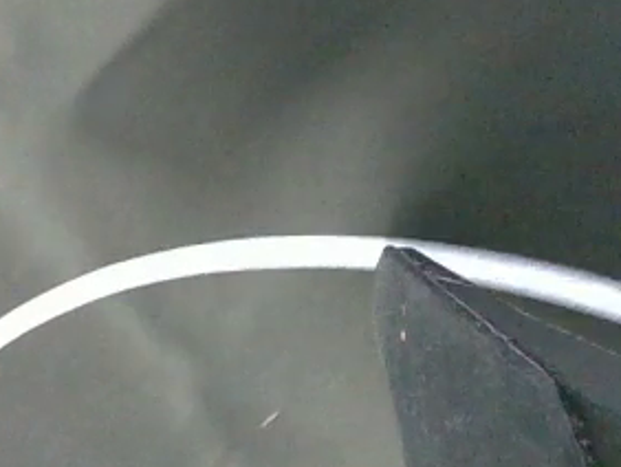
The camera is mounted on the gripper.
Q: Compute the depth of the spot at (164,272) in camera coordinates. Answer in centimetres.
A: 17 centimetres.
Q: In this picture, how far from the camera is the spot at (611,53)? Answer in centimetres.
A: 14 centimetres.
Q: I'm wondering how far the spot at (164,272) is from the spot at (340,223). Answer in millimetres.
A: 38 millimetres.
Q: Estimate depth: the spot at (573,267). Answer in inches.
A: 6 inches.
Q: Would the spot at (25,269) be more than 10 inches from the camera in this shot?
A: No.
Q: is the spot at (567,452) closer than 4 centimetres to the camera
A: No.
